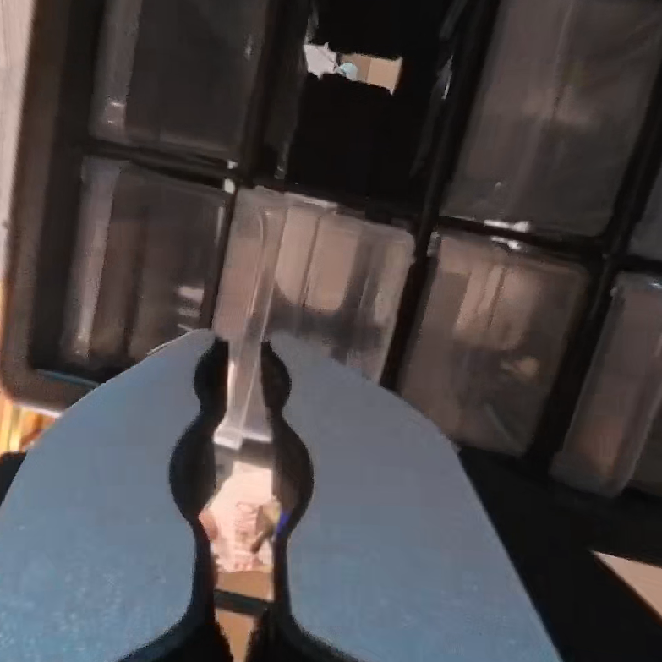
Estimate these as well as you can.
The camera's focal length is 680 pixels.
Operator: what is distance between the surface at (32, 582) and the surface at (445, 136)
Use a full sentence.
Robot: Between the surface at (32, 582) and the surface at (445, 136), the distance is 14.2 cm.
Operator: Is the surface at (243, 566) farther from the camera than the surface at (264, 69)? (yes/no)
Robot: Yes.
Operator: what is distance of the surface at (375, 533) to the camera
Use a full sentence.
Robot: Relative to the camera, the surface at (375, 533) sits at a depth of 8.1 cm.
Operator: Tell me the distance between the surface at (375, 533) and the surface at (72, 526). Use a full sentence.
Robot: A straight line from the surface at (375, 533) to the surface at (72, 526) would be 3.7 cm long.
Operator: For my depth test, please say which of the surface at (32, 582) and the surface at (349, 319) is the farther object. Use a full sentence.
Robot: Between the surface at (32, 582) and the surface at (349, 319), the greater distance from the camera belongs to the surface at (349, 319).
